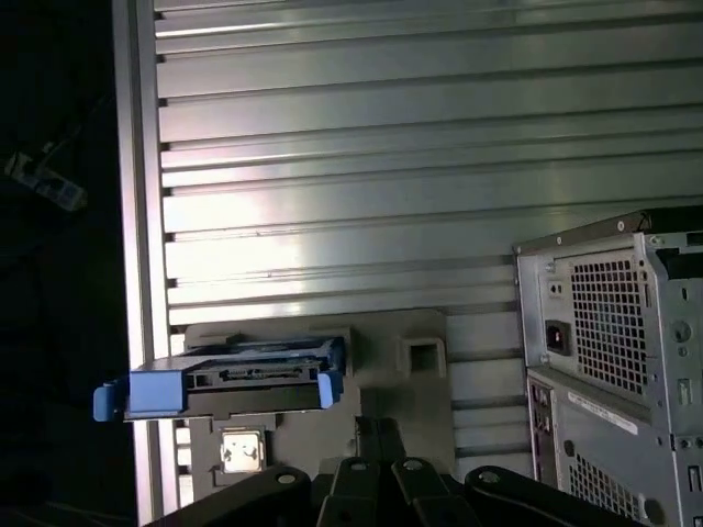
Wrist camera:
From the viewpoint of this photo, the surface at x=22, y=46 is 124.0cm away.
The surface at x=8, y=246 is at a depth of 121.1cm.
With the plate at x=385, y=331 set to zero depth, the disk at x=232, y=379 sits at -14.9cm.
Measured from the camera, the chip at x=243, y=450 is 34.5cm away.
